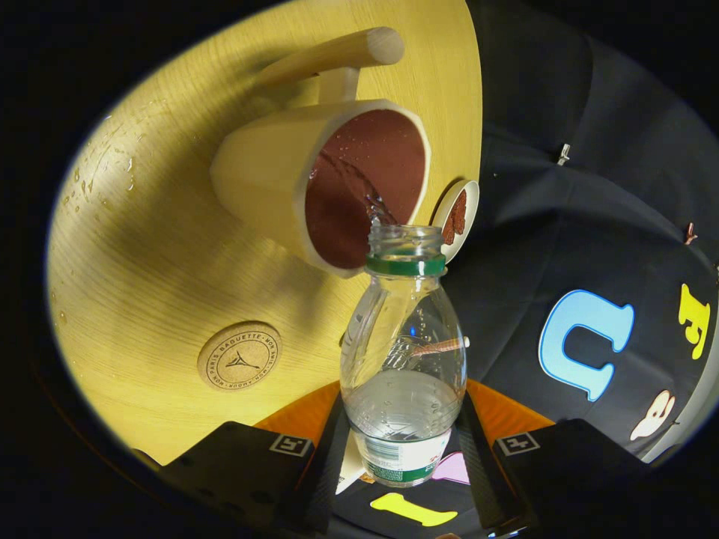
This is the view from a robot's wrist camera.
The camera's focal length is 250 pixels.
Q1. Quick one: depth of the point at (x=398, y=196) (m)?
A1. about 0.125 metres

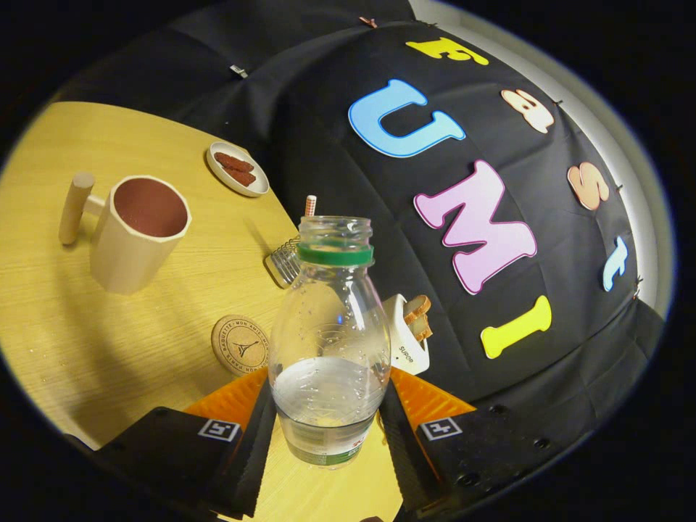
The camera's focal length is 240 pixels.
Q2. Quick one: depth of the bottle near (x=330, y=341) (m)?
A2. about 0.094 metres

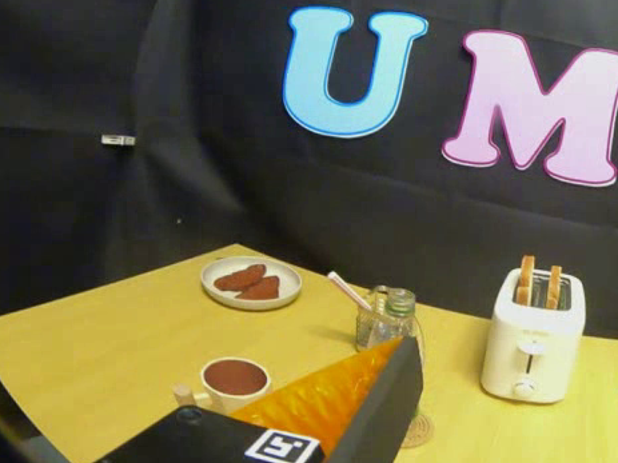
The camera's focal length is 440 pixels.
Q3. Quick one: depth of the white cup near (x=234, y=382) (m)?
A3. about 0.490 metres

